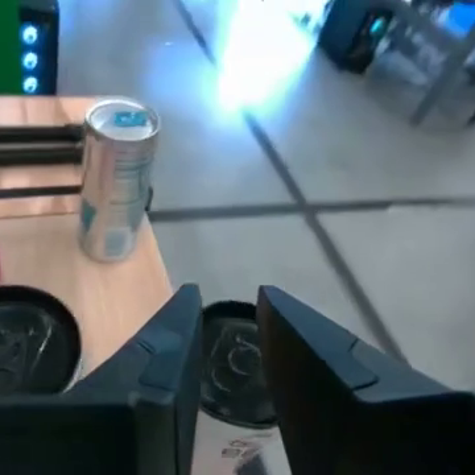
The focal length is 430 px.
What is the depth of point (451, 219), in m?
2.290
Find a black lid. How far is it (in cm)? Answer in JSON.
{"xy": [3, 343], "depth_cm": 15.2}
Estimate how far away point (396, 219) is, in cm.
218.7
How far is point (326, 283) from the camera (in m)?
1.797
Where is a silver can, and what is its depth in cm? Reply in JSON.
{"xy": [123, 123], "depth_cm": 29.8}
